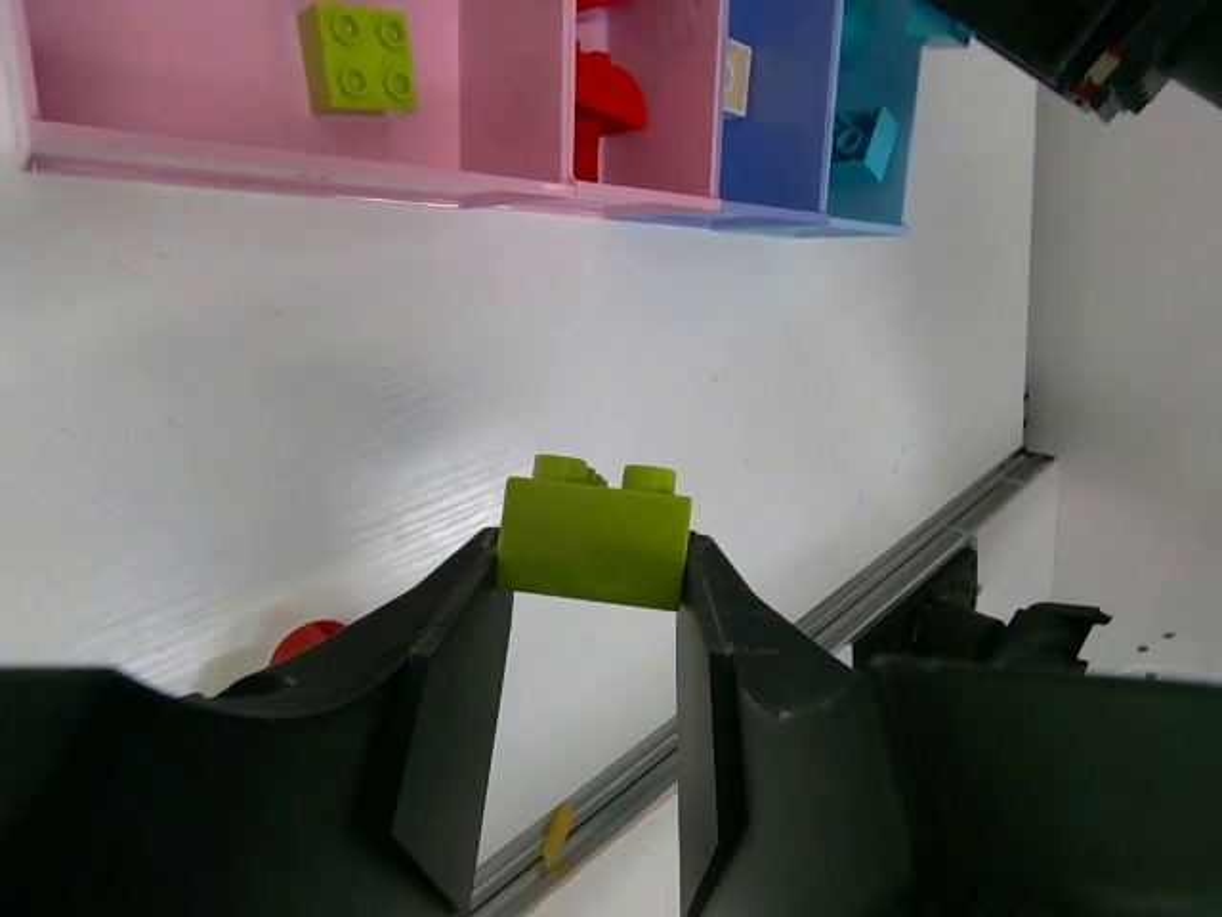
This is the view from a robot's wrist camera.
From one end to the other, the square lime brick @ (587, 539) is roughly 0.03 m.
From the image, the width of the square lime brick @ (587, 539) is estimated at 0.02 m.
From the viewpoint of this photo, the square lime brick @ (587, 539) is 0.13 m away.
